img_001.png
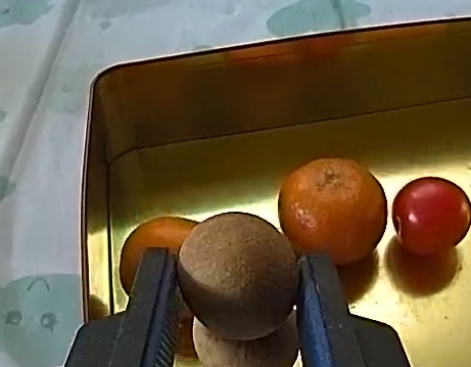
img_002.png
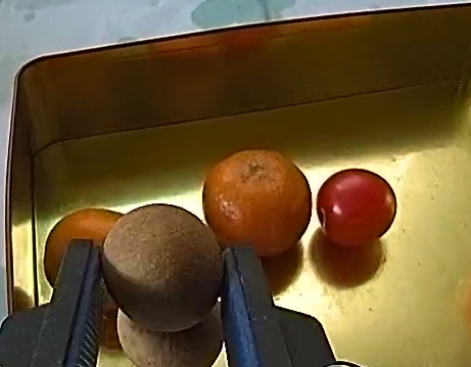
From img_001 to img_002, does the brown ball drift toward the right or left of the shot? left
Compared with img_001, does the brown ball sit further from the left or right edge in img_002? right
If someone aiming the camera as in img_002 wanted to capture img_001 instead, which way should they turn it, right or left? left
